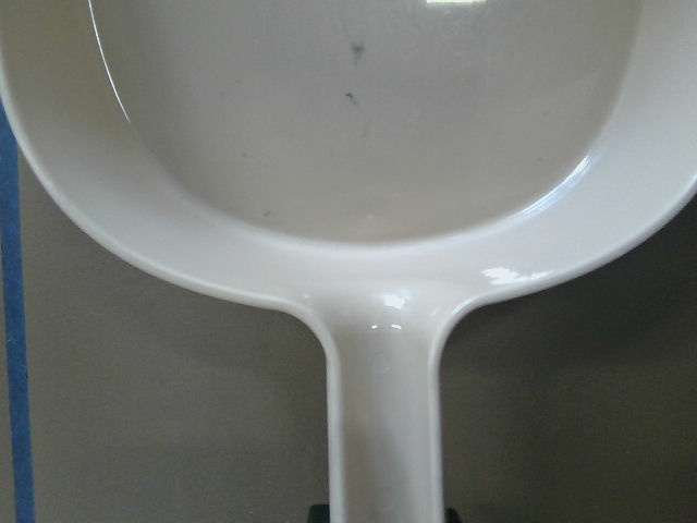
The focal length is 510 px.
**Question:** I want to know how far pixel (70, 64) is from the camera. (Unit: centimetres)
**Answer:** It's 18 centimetres away.

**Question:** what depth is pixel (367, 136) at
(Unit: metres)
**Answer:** 0.18 metres from the camera.

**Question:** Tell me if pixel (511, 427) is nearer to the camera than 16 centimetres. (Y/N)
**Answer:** N

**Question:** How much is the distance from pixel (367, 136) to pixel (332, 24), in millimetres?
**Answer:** approx 41 millimetres

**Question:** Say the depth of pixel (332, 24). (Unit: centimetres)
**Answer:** Around 18 centimetres.

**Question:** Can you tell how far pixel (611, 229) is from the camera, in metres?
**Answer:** 0.15 metres or so.

